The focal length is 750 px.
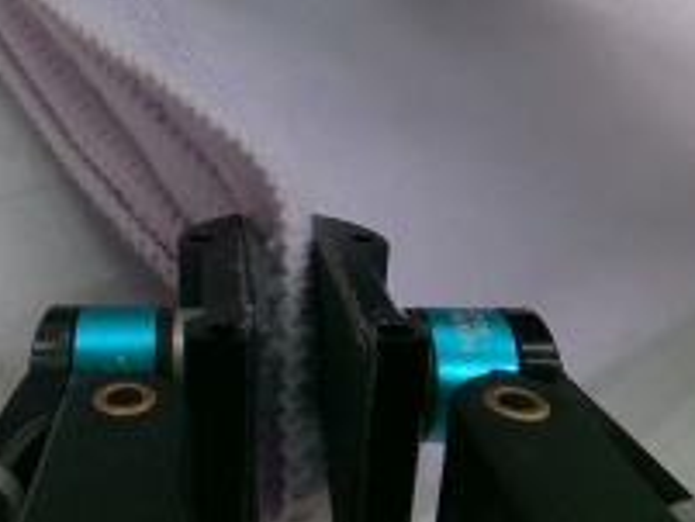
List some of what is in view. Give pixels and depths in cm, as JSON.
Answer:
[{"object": "towel", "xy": [437, 91], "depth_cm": 18.5}]

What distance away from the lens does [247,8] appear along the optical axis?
0.532 ft

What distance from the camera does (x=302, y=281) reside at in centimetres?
9.6

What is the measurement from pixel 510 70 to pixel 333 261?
5.09 inches

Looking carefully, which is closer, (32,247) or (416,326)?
(416,326)

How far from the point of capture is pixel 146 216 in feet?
0.34

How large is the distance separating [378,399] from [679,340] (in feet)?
0.46

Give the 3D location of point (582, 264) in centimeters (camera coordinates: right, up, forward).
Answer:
(5.2, -0.1, 18.2)

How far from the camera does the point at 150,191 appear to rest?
0.345 ft

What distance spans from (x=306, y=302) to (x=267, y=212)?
0.01 m

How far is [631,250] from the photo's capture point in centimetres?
19.4

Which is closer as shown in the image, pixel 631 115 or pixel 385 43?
pixel 385 43

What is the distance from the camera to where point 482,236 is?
169 millimetres

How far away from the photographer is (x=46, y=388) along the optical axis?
0.07 metres

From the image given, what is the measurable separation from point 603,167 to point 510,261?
5.0 cm

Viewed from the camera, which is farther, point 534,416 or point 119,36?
point 119,36

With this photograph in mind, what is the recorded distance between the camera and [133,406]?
0.213 ft

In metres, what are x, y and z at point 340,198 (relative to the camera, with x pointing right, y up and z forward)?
(-0.002, 0.012, 0.147)
